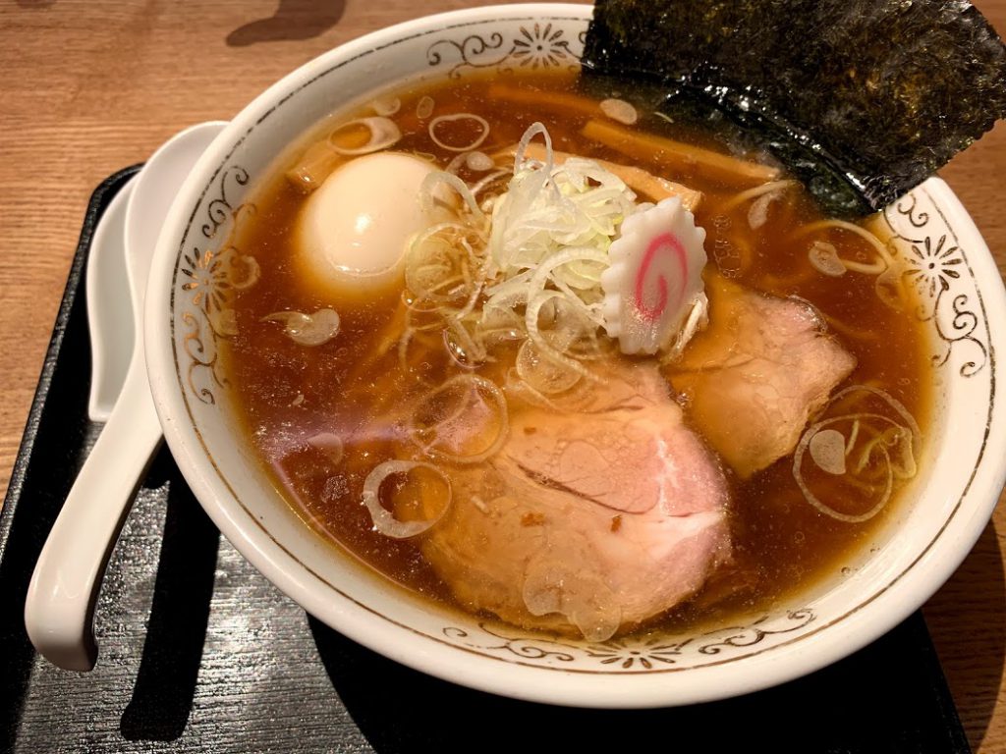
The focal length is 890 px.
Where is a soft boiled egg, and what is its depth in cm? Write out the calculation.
Position in the image: (362, 224)
Opposite edges: (316, 291), (411, 155)
Span in pixels = sqrt((411 - 316)^2 + (291 - 155)^2) = 166 px
Physical span: about 4.9 cm
Depth = focal length * physical span / span in pixels = 890 * 4.9 / 166 = 26.3 cm
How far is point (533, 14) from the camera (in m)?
0.299
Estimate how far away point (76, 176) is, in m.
0.329
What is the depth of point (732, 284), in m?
0.268
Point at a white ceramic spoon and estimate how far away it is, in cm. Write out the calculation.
Position in the image: (117, 441)
Opposite edges: (60, 666), (185, 131)
Span in pixels = sqrt((185 - 60)^2 + (666 - 131)^2) = 549 px
Physical span: about 13.7 cm
Depth = focal length * physical span / span in pixels = 890 * 13.7 / 549 = 22.2 cm
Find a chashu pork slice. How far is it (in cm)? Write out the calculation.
Position in the image: (587, 516)
Opposite edges: (443, 577), (714, 459)
Span in pixels = sqrt((714 - 443)^2 + (577 - 459)^2) = 296 px
Physical span: about 7.5 cm
Depth = focal length * physical span / span in pixels = 890 * 7.5 / 296 = 22.6 cm
